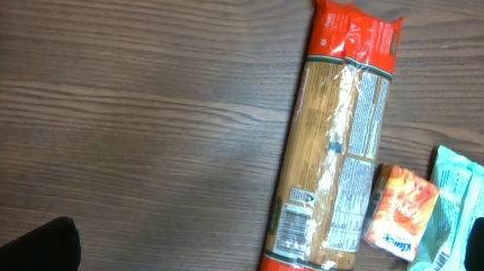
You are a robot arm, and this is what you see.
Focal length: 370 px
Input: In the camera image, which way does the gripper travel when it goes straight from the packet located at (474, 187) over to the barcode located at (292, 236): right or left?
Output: left
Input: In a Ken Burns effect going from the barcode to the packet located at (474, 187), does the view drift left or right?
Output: right
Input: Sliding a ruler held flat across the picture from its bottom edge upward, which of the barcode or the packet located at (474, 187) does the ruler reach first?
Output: the barcode
